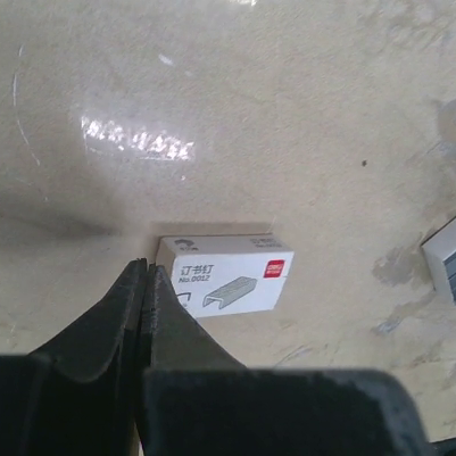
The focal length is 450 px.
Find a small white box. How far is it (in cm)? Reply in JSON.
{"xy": [224, 273], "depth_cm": 17.2}
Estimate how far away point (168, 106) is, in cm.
14.6
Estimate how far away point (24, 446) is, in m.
0.033
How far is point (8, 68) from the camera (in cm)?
12.3
